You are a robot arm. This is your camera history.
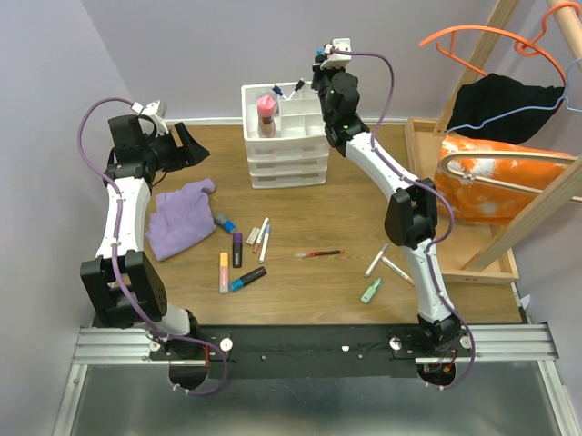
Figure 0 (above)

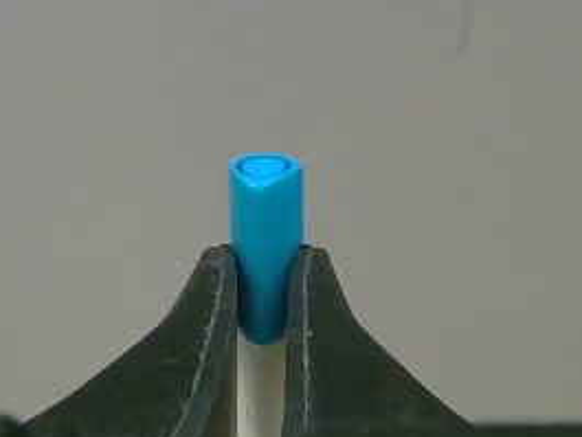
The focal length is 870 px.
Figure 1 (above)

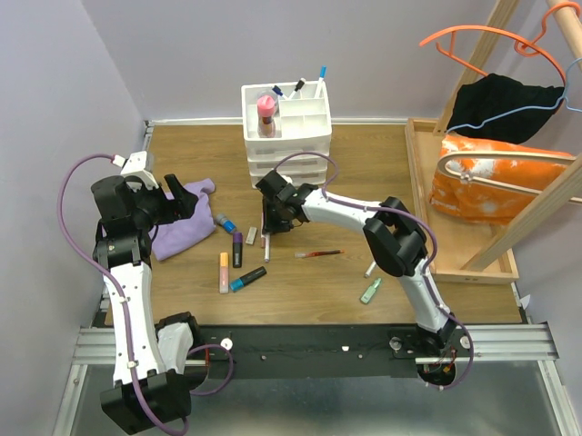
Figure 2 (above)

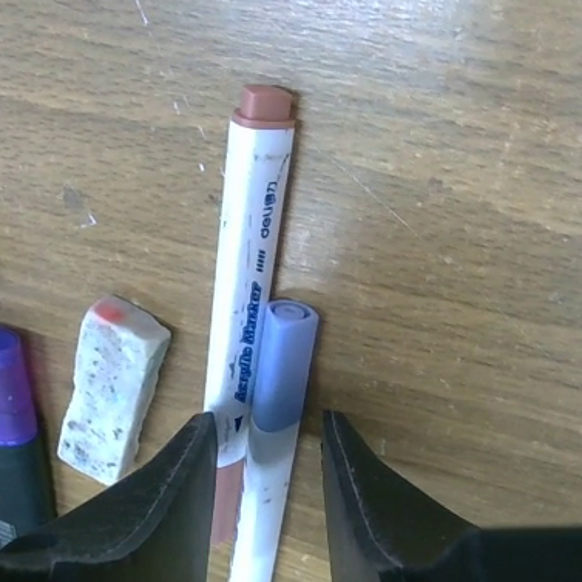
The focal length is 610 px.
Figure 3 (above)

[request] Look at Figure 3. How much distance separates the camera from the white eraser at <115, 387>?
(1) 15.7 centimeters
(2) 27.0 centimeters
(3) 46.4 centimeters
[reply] (1)
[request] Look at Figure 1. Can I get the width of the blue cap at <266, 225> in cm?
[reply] 1.0 centimeters
